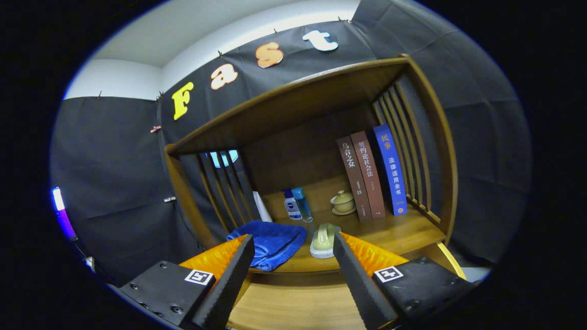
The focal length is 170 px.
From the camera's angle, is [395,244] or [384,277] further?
[395,244]

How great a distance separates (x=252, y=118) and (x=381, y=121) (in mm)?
404

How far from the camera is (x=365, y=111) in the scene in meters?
0.514

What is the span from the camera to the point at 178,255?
0.937 m

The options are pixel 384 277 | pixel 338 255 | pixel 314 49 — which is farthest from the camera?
pixel 314 49

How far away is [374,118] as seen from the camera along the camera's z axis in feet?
1.672

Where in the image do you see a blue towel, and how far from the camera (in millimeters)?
[272, 241], 349 millimeters

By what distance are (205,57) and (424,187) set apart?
203.1 centimetres

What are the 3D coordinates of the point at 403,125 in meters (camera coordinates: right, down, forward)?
(0.262, -0.111, 0.327)

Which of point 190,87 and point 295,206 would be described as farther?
point 190,87

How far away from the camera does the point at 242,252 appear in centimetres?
10.4

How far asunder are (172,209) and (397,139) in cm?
153.3

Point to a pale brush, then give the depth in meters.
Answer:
(323,240), 0.324 meters

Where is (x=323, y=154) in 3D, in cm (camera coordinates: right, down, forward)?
(10.7, -4.1, 58.1)

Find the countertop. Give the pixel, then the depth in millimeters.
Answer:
(397,234), 290 millimeters

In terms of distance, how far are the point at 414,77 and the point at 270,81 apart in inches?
39.41

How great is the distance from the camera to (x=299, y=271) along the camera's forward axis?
0.921ft

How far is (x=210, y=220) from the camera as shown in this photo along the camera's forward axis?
120.5 centimetres

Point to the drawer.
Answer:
(295, 305)

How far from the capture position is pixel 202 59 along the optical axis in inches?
46.85

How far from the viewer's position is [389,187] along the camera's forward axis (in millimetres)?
369
